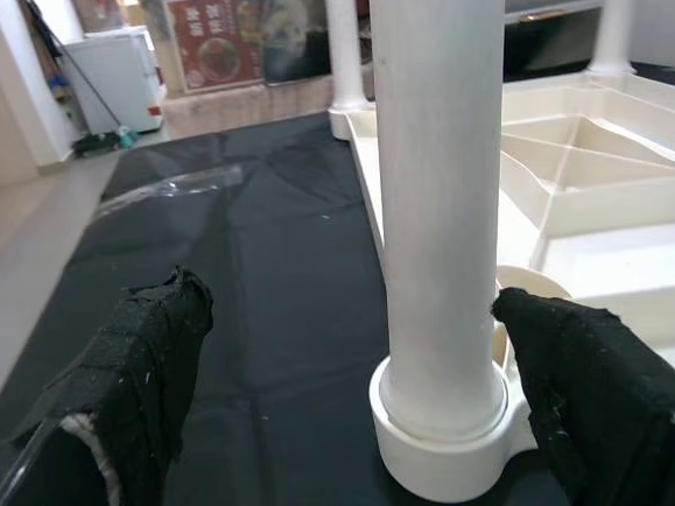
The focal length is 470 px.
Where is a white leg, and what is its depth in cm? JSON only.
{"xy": [343, 28], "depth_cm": 57.2}
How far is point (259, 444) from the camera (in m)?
0.219
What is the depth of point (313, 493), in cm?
19.5
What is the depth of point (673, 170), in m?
0.322
